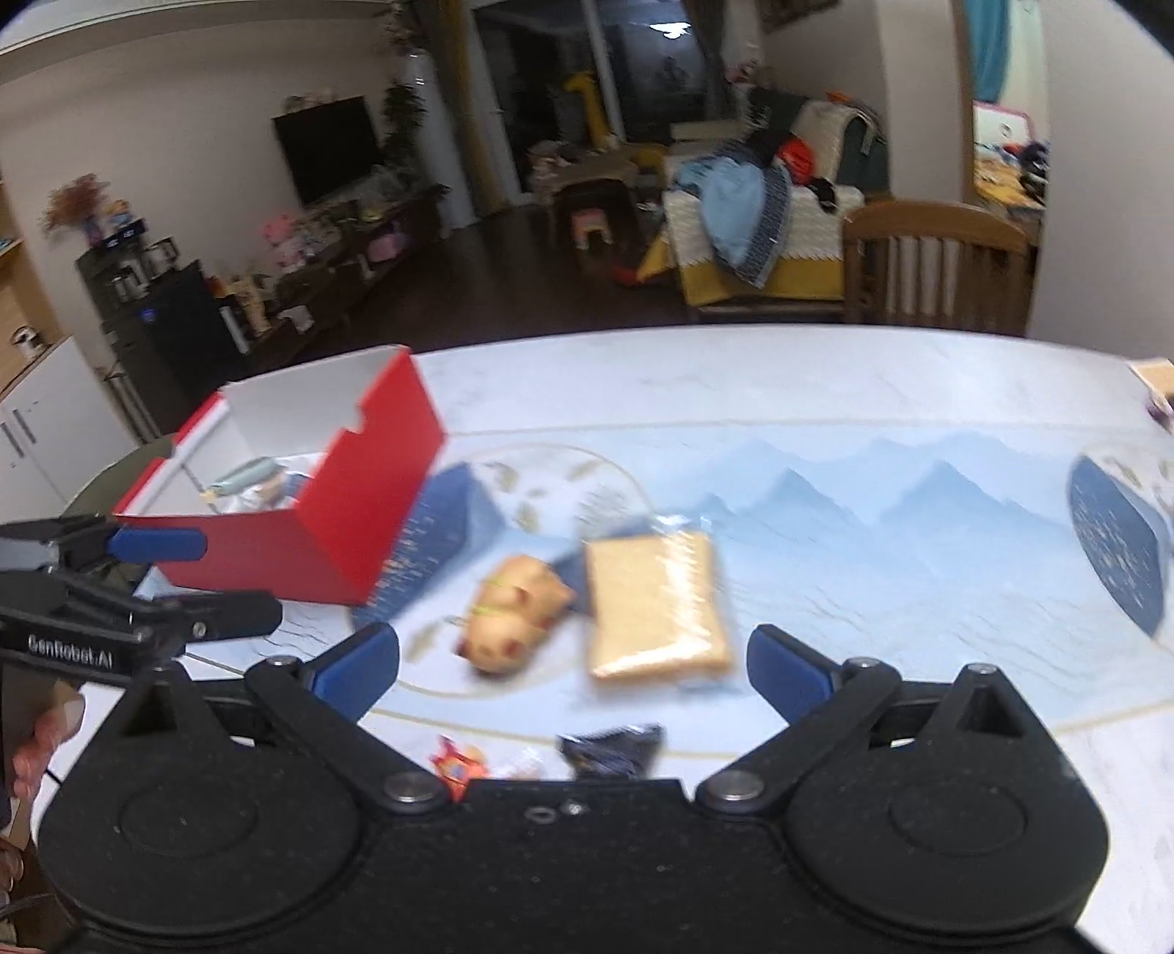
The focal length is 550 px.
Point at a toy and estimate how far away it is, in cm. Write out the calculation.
Location: (515, 607)
Endpoints: (474, 666), (546, 565)
Size in pixels = √((546 - 474)² + (666 - 565)²) = 124 px
Physical size ≈ 7.4 cm
Distance from the camera = focal length × physical size / size in pixels = 550 × 7.4 / 124 = 32.8 cm
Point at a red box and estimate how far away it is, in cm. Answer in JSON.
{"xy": [365, 409], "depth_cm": 39.8}
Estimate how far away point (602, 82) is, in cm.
363.6
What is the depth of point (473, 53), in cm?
348.1
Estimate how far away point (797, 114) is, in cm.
191.1
